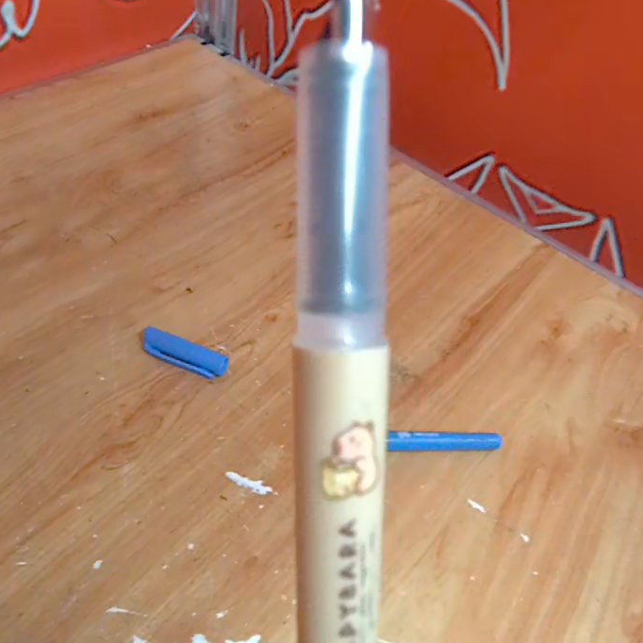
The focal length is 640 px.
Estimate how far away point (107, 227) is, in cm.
48.8
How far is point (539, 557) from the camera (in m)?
0.378
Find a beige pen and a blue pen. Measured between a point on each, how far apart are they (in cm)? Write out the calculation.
Beige pen: pixel (343, 86), depth ≈ 6.4 cm
Blue pen: pixel (406, 439), depth ≈ 40.4 cm
Gap across the image ≈ 6.3 cm
Depth gap = 40.4 - 6.4 = 34.0 cm
Distance = √(gap across the image² + depth gap²) = √(6.3² + 34.0²) = 34.6 cm
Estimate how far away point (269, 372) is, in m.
0.428
